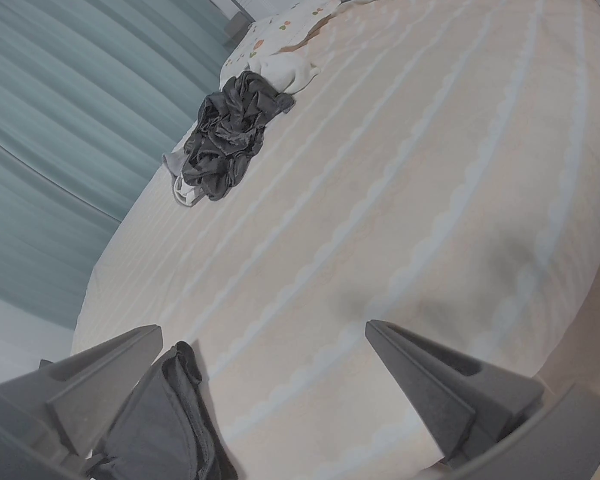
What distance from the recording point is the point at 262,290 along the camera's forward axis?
0.823 feet

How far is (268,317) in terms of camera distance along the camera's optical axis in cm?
22.9

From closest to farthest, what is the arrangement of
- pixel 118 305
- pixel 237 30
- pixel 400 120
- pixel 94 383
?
pixel 94 383, pixel 400 120, pixel 118 305, pixel 237 30

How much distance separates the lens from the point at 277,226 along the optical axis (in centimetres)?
28.3

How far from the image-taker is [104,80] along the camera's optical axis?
0.833 m

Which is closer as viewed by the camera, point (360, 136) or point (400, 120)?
point (400, 120)

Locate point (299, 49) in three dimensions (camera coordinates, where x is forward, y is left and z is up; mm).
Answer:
(546, -23, 581)

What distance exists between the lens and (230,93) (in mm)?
396

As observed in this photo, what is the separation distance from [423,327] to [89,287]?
65.61 inches

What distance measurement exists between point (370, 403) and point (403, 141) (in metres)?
0.244

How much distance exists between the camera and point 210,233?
14.81 inches

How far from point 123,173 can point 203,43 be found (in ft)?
3.569

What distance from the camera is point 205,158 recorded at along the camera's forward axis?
0.375m

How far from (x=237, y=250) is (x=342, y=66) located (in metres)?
0.401

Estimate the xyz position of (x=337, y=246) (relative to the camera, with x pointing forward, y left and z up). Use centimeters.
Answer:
(22.1, -3.7, -0.6)

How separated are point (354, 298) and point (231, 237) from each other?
0.216m

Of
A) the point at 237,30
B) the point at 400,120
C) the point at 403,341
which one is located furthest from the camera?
the point at 237,30

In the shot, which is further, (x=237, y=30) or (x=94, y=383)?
(x=237, y=30)

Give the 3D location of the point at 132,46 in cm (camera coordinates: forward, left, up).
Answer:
(81.1, 99.2, 119.7)

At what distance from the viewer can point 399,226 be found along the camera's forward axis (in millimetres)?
193

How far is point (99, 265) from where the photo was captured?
3.495 feet

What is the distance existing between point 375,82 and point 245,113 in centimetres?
27.0

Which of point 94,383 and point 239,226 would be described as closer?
point 94,383
